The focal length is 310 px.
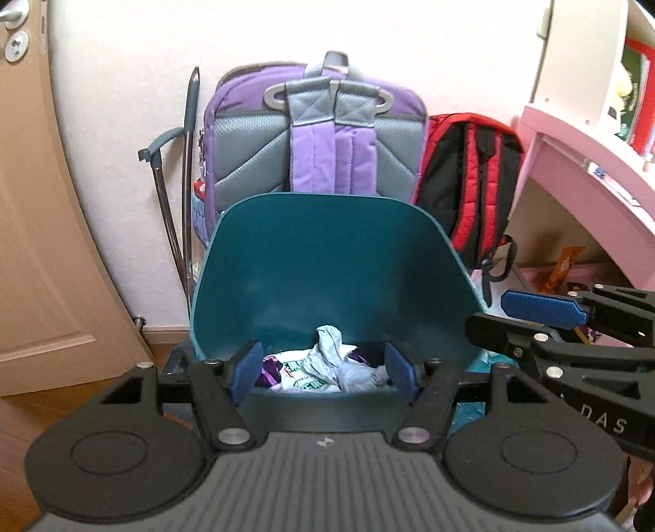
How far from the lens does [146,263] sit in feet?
2.184

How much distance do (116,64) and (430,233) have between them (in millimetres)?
573

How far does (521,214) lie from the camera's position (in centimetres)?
73.5

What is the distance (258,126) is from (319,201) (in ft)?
0.371

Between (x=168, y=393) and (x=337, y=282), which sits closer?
(x=168, y=393)

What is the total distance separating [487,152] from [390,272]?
357 millimetres

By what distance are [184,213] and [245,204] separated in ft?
0.946

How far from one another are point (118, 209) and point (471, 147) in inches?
29.12

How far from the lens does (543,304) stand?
13.6 cm

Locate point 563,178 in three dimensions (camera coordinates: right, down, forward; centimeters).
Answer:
(48.5, -18.7, 45.5)

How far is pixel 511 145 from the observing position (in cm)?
51.1

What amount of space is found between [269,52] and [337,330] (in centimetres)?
46.7

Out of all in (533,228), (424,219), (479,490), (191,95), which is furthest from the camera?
(533,228)

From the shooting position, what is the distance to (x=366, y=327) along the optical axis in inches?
17.23

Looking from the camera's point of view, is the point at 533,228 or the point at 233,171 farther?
the point at 533,228

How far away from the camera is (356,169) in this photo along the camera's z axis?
35.8 cm

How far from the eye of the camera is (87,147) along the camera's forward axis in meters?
0.434

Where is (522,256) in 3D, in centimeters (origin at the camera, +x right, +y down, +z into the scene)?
(65.8, -4.6, 85.9)

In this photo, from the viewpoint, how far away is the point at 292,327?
1.421 ft

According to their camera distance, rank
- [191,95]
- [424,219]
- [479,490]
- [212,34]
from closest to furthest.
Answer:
[479,490]
[424,219]
[212,34]
[191,95]

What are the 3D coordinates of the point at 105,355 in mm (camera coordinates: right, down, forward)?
(-628, 243, 691)

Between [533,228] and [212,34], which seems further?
[533,228]

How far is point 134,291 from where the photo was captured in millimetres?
720
